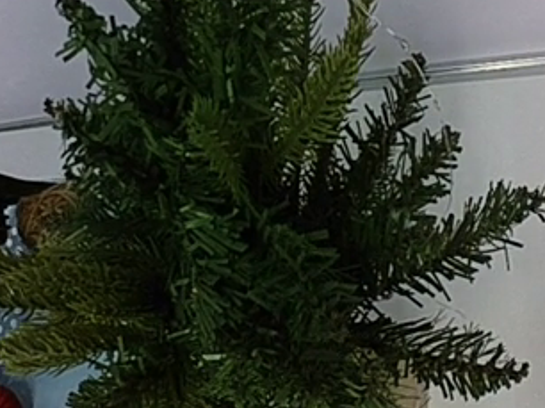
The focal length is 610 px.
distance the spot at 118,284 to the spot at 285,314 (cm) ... 6.6
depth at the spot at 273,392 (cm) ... 19.1
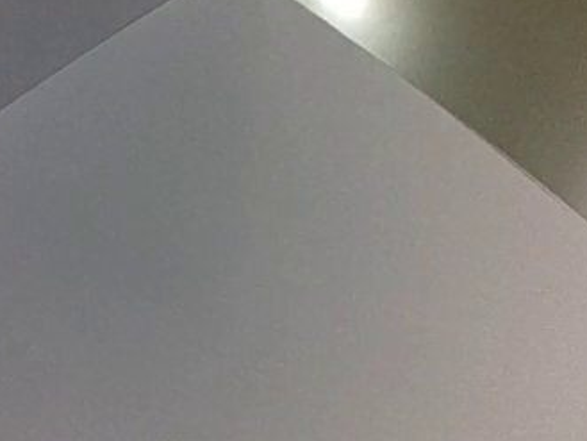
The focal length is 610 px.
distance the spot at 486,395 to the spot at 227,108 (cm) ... 37.4
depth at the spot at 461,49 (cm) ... 60.2
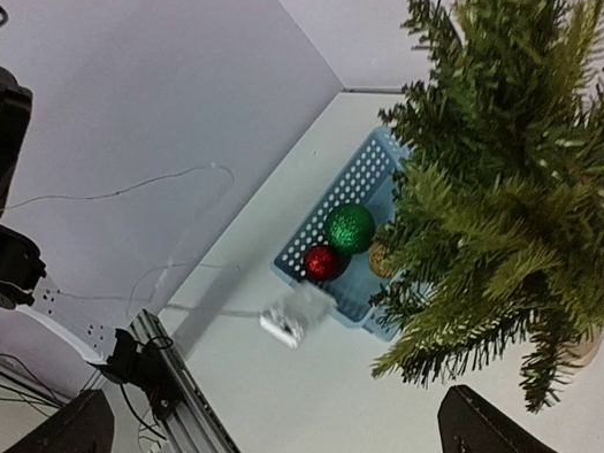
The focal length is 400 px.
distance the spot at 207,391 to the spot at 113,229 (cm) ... 38.1
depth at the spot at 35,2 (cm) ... 53.5
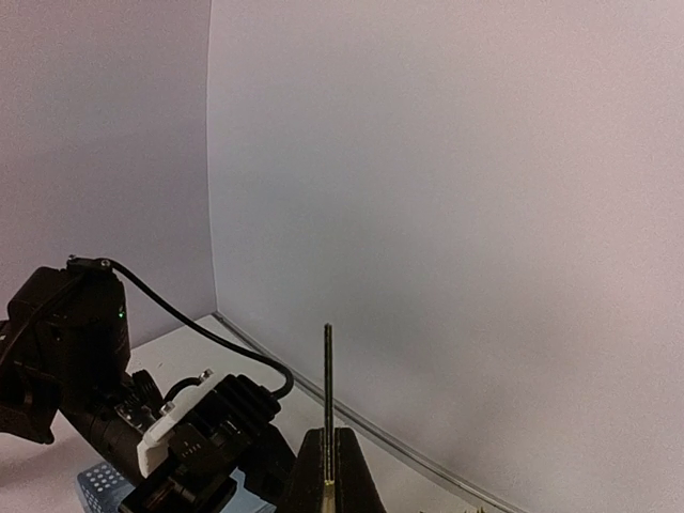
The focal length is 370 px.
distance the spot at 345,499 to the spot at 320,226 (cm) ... 56.4
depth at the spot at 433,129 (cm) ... 43.2
